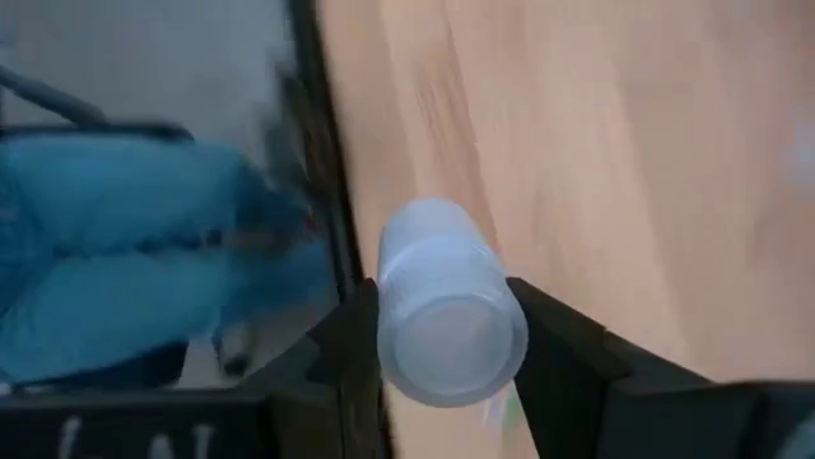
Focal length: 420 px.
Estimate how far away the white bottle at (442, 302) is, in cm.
8.9
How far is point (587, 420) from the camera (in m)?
0.066
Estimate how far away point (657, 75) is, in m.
0.258
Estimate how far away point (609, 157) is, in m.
0.262
